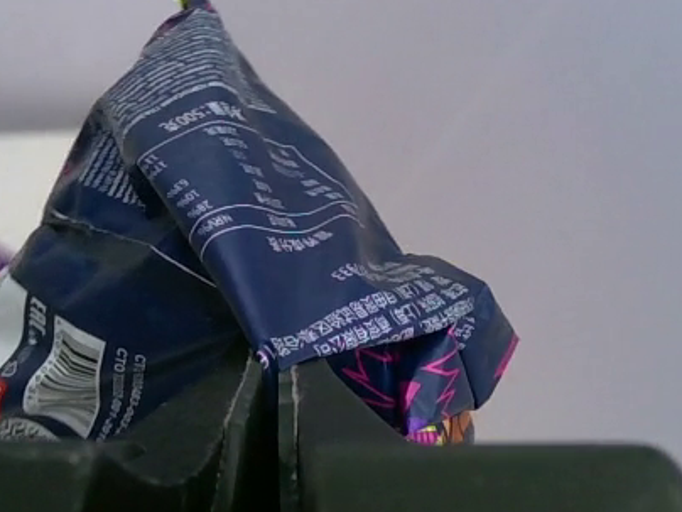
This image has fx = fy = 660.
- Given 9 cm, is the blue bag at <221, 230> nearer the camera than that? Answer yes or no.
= No
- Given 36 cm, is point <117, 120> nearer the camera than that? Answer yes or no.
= Yes
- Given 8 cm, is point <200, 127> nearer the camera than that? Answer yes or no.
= No
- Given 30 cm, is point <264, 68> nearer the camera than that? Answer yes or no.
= No
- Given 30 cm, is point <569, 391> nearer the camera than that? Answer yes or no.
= No
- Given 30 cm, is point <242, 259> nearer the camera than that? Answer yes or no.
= Yes
